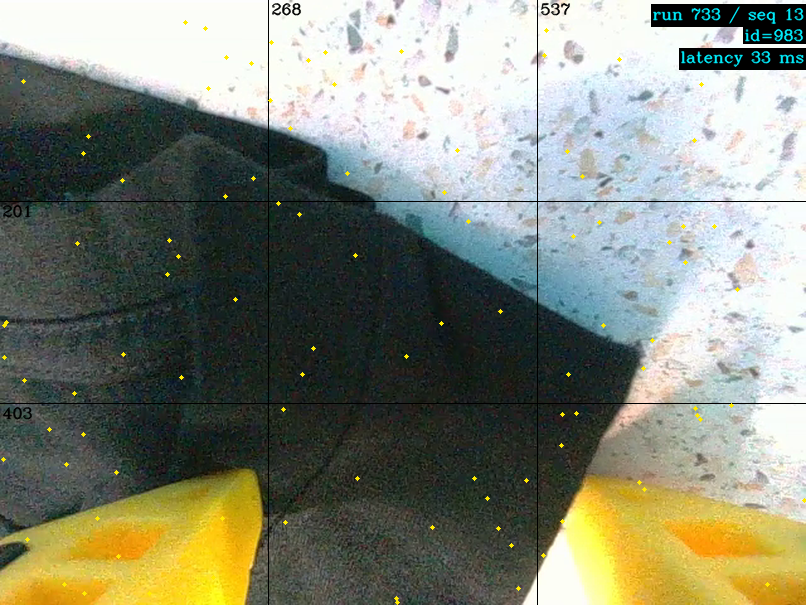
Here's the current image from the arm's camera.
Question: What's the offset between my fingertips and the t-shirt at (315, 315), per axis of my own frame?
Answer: Left: 15 millimetres, up: 37 millimetres, back: 0 millimetres.

